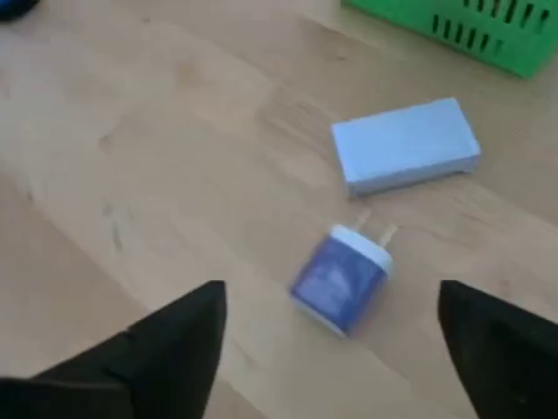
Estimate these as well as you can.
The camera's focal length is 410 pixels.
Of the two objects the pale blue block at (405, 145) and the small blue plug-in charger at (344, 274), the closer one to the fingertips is the small blue plug-in charger.
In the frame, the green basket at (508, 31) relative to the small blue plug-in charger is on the right.
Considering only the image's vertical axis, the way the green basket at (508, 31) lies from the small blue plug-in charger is up.
